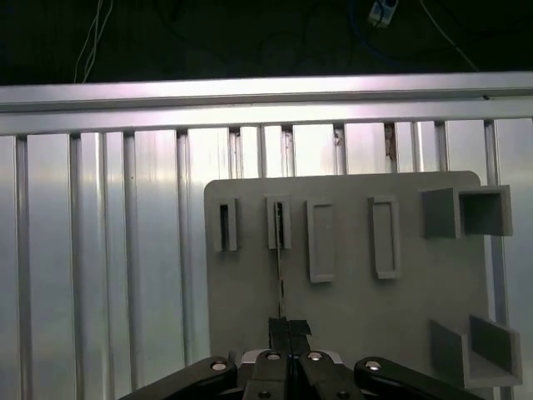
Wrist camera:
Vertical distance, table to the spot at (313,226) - 0.018 m.
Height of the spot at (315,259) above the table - 0.018 m.
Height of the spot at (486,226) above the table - 0.030 m.
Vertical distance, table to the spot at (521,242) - 0.000 m.
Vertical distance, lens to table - 0.249 m.
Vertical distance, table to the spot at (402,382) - 0.147 m.
